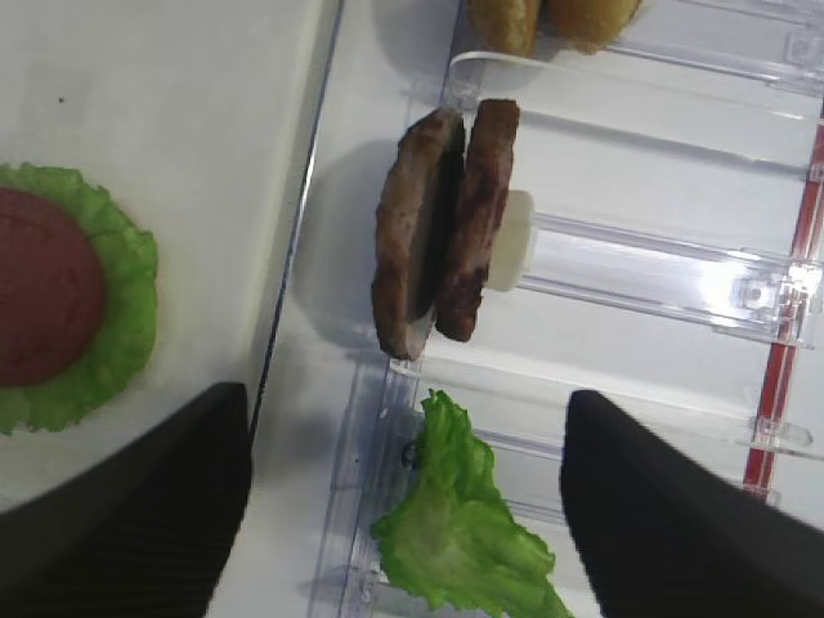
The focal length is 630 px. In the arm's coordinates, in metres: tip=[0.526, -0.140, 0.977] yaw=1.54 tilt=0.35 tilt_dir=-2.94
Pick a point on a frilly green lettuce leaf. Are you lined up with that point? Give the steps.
Frilly green lettuce leaf: pixel (53, 404)
Where the gripper would land: (441, 331)
Gap right in the image ≈ -0.166 m
Gap up in the image ≈ -0.031 m
Image right, in the arm's axes = (cos(yaw), sin(yaw)) = (cos(1.54), sin(1.54)) = (0.031, 1.000)
Image up, in the arm's axes = (-sin(yaw), cos(yaw)) = (-1.000, 0.031)
Move = gap right * image right + gap up * image up = -0.166 * (0.031, 1.000) + (-0.031) * (-1.000, 0.031) = (0.026, -0.167) m
Goal = tip + move = (0.526, -0.140) + (0.026, -0.167) = (0.552, -0.307) m
Distance to move = sqrt(0.026^2 + (-0.167)^2) = 0.169 m
Lined up (within 0.02 m)? 0.169 >= 0.02, so no
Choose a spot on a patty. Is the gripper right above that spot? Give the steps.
Patty: pixel (53, 280)
Where the gripper would land: (441, 331)
Gap right in the image ≈ -0.162 m
Gap up in the image ≈ 0.023 m
Image right, in the arm's axes = (cos(yaw), sin(yaw)) = (cos(1.54), sin(1.54)) = (0.031, 1.000)
Image up, in the arm's axes = (-sin(yaw), cos(yaw)) = (-1.000, 0.031)
Move = gap right * image right + gap up * image up = -0.162 * (0.031, 1.000) + 0.023 * (-1.000, 0.031) = (-0.028, -0.161) m
Goal = tip + move = (0.526, -0.140) + (-0.028, -0.161) = (0.498, -0.301) m
Distance to move = sqrt((-0.028)^2 + (-0.161)^2) = 0.163 m
Lined up (within 0.02 m)? 0.163 >= 0.02, so no
